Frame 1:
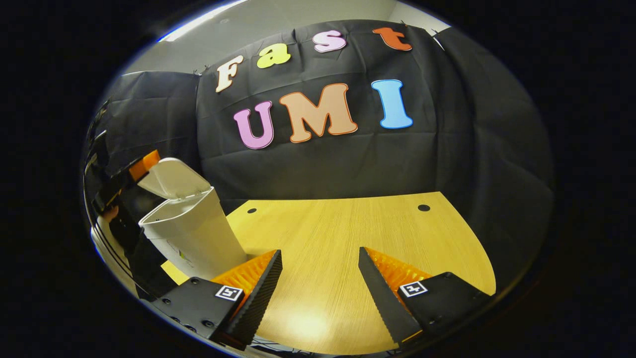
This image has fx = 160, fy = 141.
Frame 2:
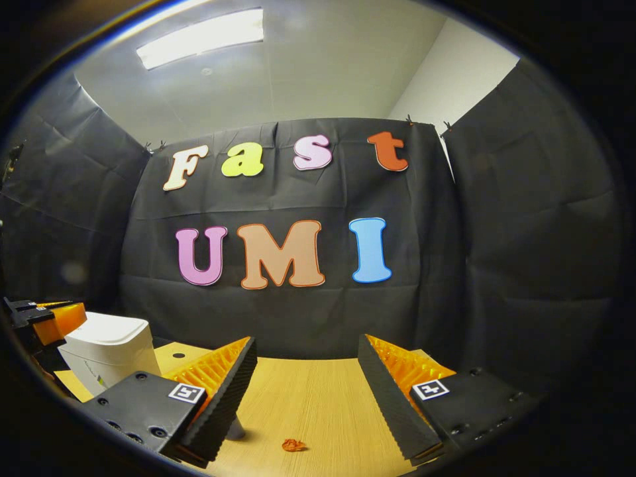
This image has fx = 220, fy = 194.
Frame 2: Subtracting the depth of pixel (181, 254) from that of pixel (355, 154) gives 0.200 m.
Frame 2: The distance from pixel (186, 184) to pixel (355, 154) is 0.964 m.
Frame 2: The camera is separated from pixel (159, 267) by 0.878 m.
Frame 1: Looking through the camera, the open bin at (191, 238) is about 0.245 m away.
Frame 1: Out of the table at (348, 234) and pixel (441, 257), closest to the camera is pixel (441, 257).
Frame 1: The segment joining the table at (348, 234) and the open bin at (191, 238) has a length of 0.435 m.
